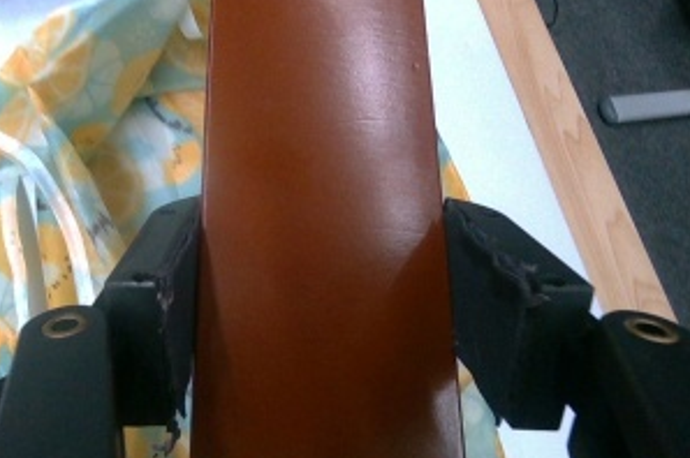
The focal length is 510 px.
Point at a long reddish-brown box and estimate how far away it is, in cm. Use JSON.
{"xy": [329, 401], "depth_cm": 7.8}
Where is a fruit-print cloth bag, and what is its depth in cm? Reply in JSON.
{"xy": [5, 248], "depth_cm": 23.3}
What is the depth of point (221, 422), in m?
0.077
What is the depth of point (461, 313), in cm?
8.4
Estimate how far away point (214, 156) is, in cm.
9.0
